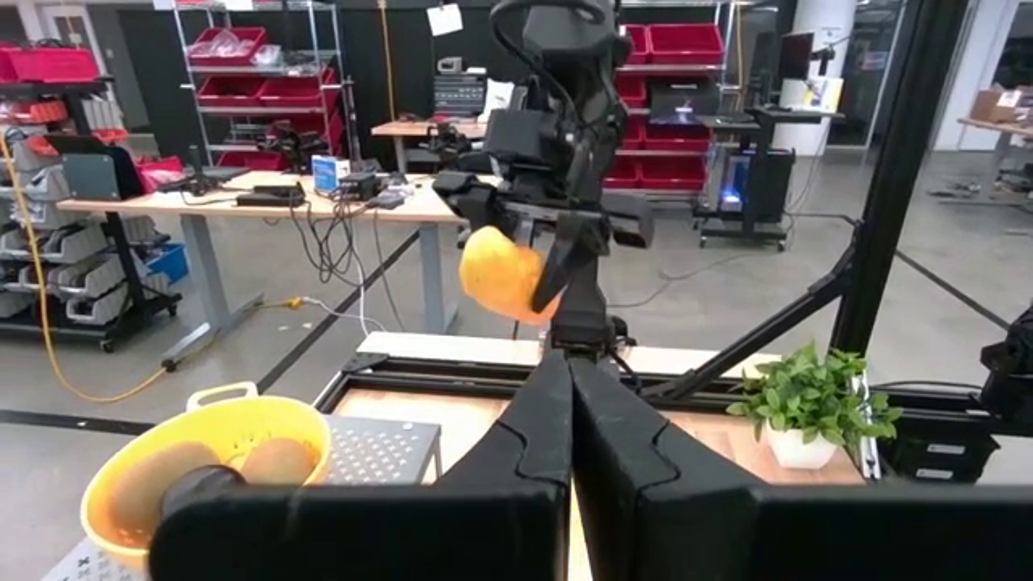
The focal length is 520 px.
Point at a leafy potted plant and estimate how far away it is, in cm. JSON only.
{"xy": [801, 405], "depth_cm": 59.7}
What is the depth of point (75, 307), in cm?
247.7
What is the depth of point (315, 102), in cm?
456.3
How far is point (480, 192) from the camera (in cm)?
42.3
